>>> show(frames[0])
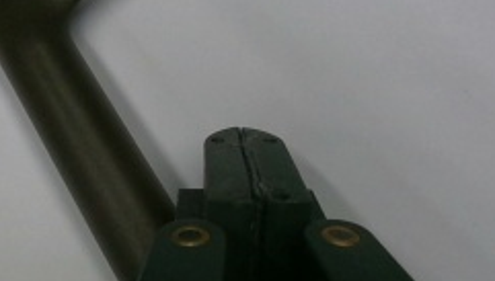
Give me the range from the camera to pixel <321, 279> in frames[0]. 6.7 centimetres
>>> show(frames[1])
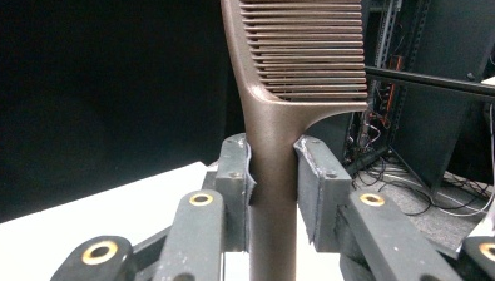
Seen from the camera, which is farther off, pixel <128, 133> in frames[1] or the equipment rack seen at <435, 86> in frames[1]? the equipment rack seen at <435, 86> in frames[1]
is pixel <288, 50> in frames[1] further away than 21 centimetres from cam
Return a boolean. false
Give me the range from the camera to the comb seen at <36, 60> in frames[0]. 9.1 centimetres
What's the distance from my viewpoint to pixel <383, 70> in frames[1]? 89.4 centimetres
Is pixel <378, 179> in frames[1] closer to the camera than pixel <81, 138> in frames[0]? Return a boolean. false
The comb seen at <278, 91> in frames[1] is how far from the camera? 8.8 centimetres
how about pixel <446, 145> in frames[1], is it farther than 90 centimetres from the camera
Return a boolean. true
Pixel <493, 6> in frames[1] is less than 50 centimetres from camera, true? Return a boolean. false
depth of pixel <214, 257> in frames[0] 6.7 centimetres
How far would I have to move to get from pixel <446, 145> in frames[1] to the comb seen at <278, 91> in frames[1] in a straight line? 149.7 centimetres
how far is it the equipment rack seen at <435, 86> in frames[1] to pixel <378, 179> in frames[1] 98.4 centimetres
